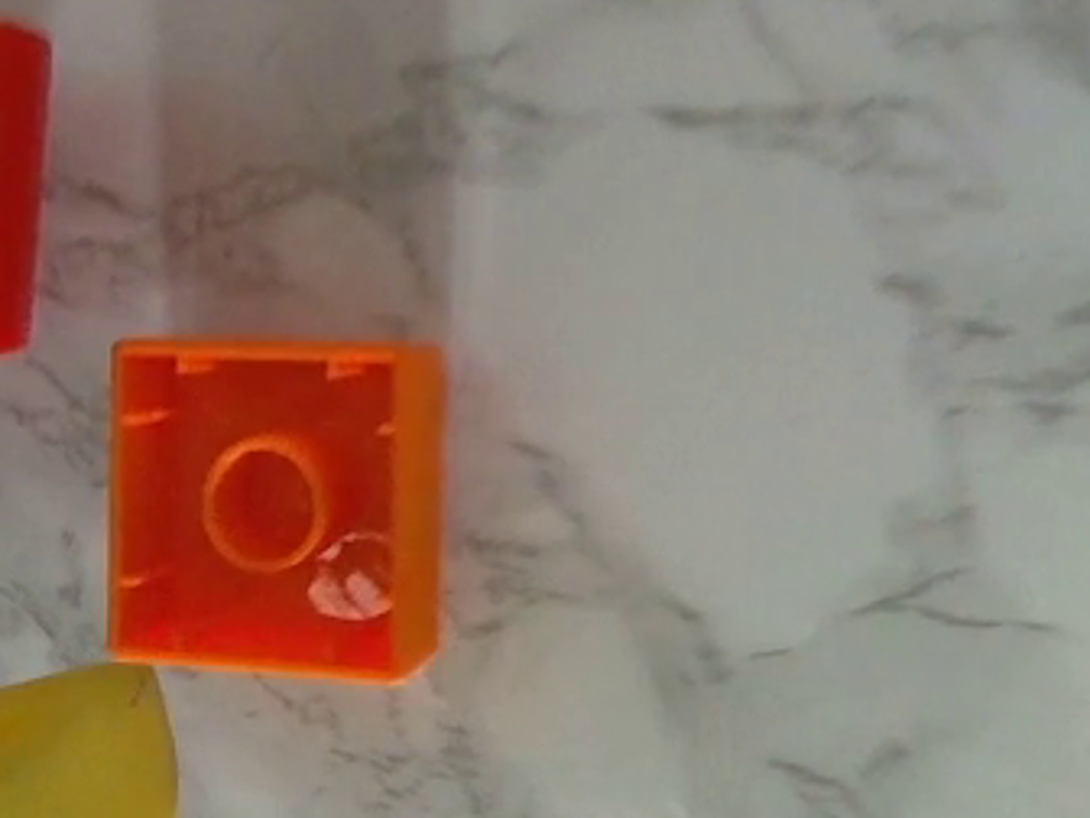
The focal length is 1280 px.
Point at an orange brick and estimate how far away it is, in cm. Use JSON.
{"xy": [270, 465], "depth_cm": 12.5}
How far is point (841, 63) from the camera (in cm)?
12.5
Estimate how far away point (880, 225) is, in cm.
12.4
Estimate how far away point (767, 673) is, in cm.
12.5
